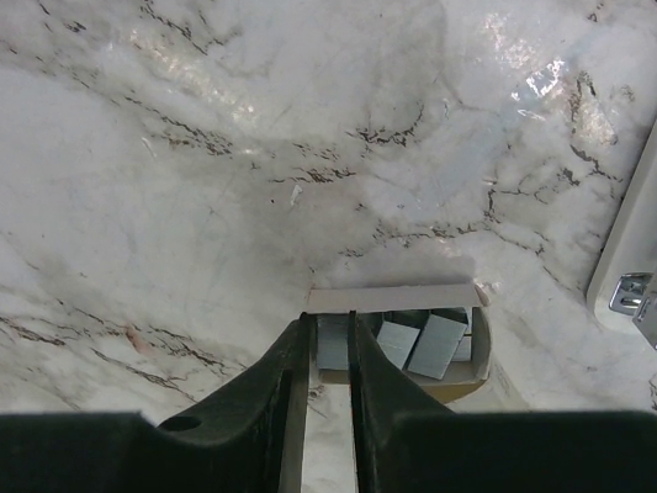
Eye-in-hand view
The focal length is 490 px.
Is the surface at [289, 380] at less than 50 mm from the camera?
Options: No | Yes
No
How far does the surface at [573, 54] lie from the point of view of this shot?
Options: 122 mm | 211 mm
122 mm
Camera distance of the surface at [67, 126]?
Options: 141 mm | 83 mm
141 mm
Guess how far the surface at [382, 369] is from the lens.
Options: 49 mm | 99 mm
99 mm
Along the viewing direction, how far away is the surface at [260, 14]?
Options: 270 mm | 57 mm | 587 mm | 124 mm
124 mm
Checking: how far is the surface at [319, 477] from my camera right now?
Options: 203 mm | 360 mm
203 mm
